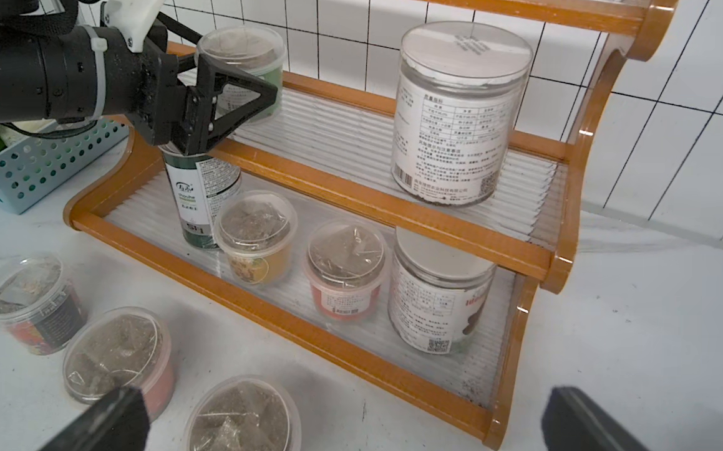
Between the point at [498, 130] and the point at [647, 162], how far is it, in inches? Number only. 14.1
Let me know the depth of the point at [40, 32]. Use inches. Number only. 8.3
Estimate how far from the lens the point at [647, 162] is. Use inches. Number only. 20.4
What's the as-the-crow-flies distance from the point at [277, 391] to the point at [287, 379], in inches? Number only. 2.9
For this image, determine the depth of the point at [277, 391]. Use inches. Number only. 12.5
